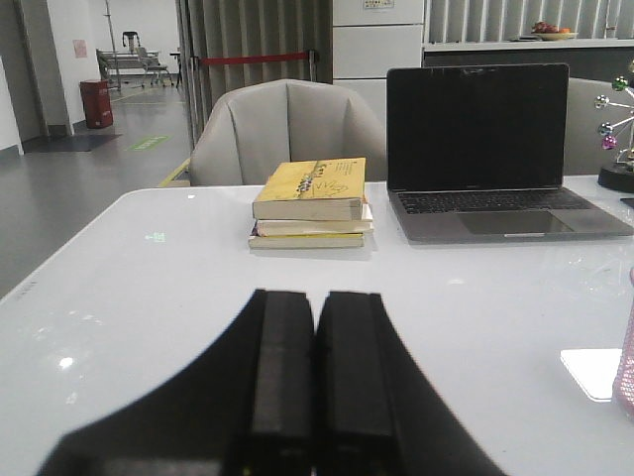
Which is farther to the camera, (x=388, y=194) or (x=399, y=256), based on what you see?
(x=388, y=194)

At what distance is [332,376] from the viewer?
82mm

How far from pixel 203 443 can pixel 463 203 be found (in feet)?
2.434

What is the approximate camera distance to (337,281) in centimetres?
55.7

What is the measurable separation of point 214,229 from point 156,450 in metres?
0.671

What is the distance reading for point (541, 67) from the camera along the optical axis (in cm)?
79.9

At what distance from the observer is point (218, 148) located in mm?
1098

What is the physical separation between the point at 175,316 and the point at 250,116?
74.0 cm

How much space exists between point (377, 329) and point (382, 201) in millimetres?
721

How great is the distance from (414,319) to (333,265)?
14.7 cm

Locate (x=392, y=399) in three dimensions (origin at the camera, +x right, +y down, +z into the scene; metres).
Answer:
(0.012, 0.029, 0.078)

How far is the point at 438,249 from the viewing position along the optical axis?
2.072 feet

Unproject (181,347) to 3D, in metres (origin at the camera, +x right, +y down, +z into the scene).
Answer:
(-0.125, 0.120, 0.447)

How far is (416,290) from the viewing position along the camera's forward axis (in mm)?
535

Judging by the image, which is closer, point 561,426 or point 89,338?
point 561,426

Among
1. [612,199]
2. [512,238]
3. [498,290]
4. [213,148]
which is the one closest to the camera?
[498,290]

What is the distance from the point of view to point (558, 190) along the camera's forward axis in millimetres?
813

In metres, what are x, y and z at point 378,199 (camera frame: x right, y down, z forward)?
(0.104, -0.027, 0.823)

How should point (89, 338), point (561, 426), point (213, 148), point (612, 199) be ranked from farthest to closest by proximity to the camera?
1. point (213, 148)
2. point (612, 199)
3. point (89, 338)
4. point (561, 426)

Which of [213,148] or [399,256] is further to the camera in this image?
[213,148]

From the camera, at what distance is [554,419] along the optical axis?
35.4 cm

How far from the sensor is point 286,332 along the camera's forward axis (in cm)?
9.8

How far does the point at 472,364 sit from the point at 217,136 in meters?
0.836
